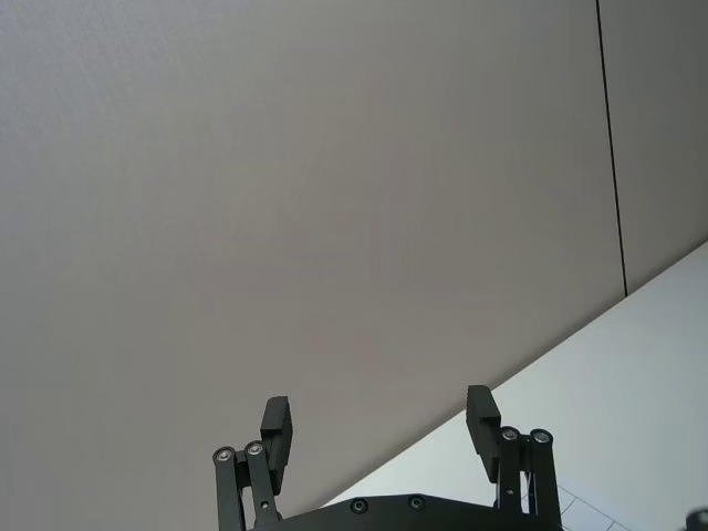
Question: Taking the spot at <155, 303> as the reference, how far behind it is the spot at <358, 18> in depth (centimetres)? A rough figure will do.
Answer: about 5 cm

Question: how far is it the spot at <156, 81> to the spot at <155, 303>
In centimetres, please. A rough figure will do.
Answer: about 14 cm

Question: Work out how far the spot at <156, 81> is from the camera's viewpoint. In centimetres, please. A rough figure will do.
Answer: about 27 cm

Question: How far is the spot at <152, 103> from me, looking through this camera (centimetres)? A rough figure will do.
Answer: about 27 cm

